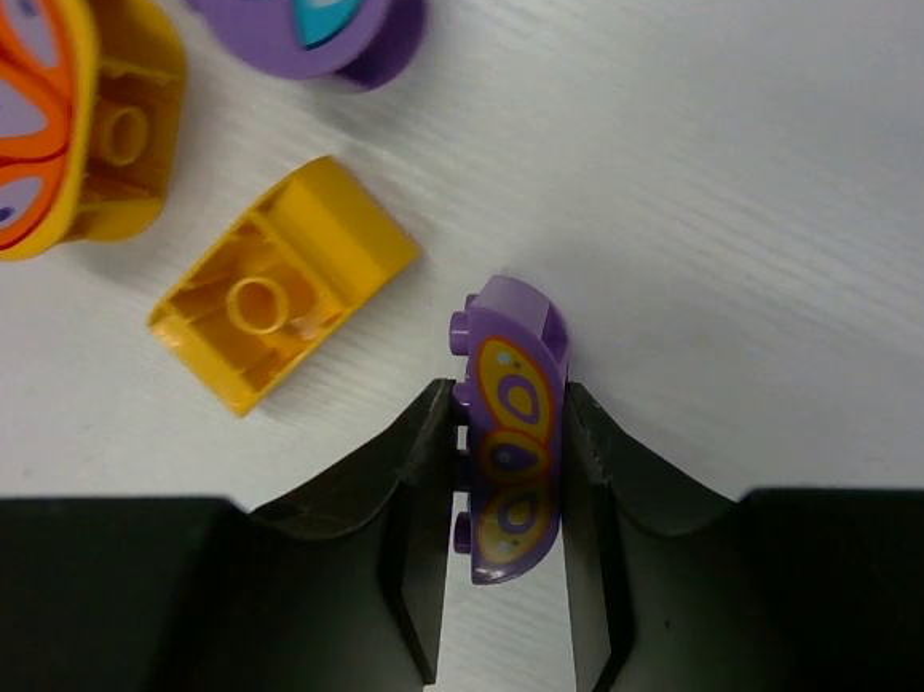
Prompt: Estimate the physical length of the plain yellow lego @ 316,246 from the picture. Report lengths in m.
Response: about 0.058 m

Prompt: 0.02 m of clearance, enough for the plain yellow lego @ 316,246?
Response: no

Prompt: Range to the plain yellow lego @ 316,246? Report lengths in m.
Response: about 0.136 m

